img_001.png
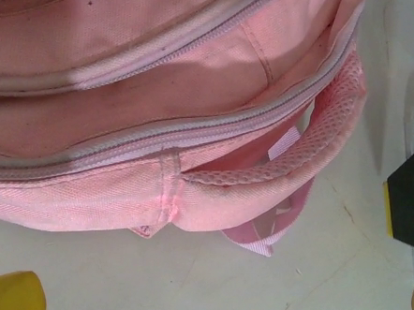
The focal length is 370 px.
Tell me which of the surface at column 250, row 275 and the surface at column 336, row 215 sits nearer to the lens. surface at column 250, row 275
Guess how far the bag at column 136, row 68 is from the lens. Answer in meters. 0.135
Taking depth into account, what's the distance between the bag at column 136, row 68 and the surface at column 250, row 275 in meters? 0.135
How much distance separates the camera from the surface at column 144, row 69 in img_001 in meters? 0.138
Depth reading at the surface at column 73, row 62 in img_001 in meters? 0.130
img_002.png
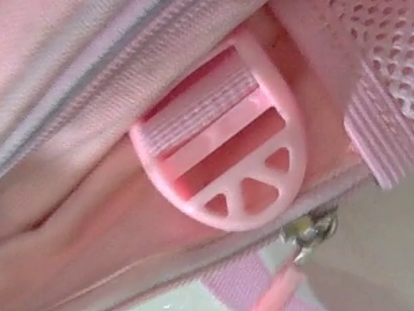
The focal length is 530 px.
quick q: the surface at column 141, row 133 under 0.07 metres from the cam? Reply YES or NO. NO.
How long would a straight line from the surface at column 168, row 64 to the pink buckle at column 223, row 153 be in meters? 0.020
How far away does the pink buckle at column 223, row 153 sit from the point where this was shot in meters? 0.107
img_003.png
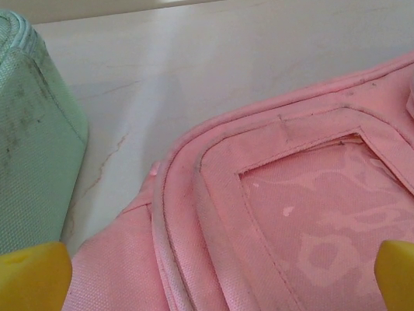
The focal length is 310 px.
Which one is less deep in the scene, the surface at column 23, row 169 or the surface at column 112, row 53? surface at column 23, row 169
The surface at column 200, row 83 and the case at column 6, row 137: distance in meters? 0.155
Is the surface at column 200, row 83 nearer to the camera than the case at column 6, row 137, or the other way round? case at column 6, row 137
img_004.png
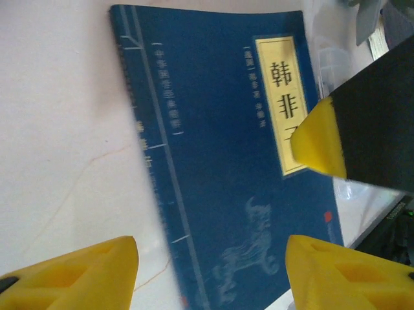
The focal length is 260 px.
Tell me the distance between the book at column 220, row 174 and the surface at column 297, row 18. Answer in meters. 0.134
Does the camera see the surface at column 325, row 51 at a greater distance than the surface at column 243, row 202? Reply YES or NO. YES.
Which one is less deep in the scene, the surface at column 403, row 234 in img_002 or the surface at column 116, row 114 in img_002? surface at column 116, row 114 in img_002
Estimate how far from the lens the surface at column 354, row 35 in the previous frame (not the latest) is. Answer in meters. 0.293
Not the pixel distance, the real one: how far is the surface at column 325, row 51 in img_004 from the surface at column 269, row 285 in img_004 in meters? 0.203
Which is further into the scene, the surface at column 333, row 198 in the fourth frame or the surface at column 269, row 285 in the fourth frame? surface at column 333, row 198 in the fourth frame
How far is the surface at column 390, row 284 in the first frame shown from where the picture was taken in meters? 0.248
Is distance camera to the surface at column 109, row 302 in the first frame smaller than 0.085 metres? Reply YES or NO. NO.
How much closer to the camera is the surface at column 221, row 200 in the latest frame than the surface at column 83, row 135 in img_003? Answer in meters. 0.080
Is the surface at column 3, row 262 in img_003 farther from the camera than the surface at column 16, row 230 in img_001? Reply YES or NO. NO.
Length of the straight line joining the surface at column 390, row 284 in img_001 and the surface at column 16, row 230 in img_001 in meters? 0.234
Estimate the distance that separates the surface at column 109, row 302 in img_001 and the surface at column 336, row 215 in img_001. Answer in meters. 0.154
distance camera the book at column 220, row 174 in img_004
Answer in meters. 0.152
